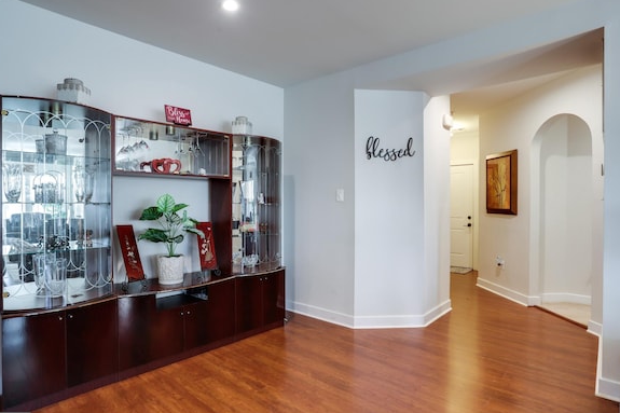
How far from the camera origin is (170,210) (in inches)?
119

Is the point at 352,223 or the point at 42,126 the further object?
the point at 352,223

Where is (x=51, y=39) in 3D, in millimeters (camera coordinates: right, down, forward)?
(-1915, -1236, 2606)

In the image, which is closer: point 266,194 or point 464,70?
point 464,70

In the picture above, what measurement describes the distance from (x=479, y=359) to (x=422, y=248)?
3.83 ft

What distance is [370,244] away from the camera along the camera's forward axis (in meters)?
3.85

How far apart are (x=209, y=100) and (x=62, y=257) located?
1988mm

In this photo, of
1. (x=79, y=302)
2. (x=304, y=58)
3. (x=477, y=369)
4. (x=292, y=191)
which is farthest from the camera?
(x=292, y=191)

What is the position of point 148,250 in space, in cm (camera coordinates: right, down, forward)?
(-146, 40, 320)

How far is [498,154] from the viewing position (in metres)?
5.26

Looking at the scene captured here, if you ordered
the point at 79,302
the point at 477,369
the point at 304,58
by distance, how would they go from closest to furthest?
the point at 79,302
the point at 477,369
the point at 304,58

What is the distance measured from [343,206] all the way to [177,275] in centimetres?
184

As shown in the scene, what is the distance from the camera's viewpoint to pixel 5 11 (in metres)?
2.40

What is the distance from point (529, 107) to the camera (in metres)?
4.69

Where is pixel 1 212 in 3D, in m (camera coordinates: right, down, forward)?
(-1.94, 0.04, 2.21)

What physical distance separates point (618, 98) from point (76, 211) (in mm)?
3830

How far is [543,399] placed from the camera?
244 cm

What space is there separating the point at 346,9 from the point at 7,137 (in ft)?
8.10

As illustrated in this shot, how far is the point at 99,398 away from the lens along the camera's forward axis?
93.8 inches

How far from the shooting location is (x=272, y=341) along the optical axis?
340cm

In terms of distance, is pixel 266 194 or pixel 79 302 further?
pixel 266 194

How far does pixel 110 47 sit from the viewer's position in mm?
2918

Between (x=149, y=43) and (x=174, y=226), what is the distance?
164cm
